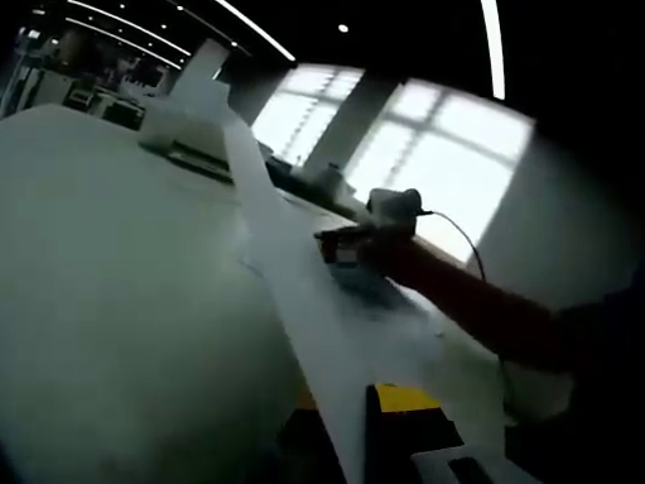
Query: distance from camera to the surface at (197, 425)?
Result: ~9 cm
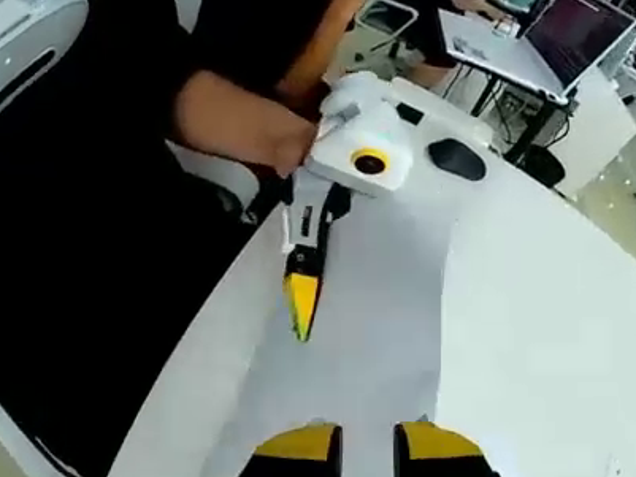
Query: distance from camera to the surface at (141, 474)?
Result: ~21 cm
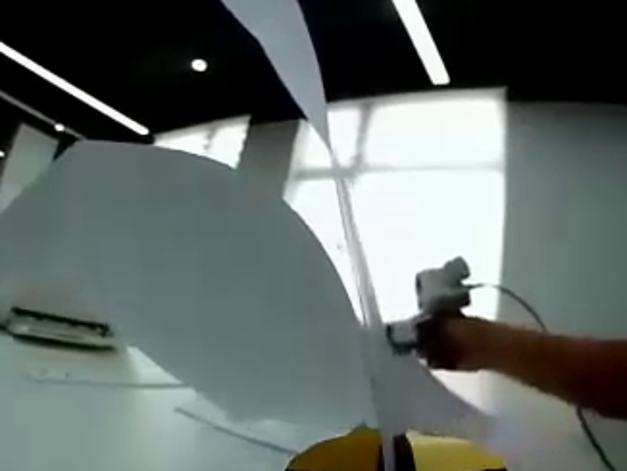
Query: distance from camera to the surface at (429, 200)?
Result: ~259 cm
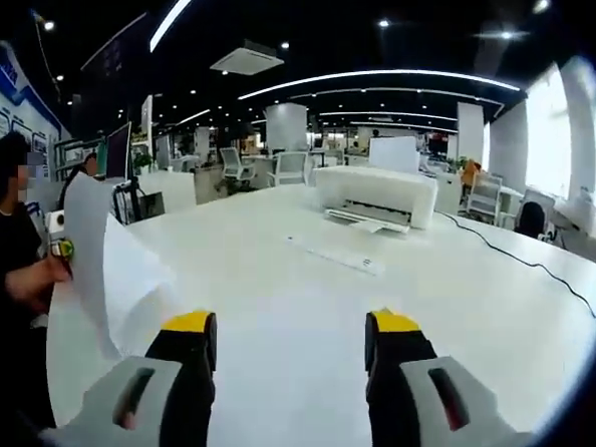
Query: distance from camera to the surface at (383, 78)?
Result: ~364 cm
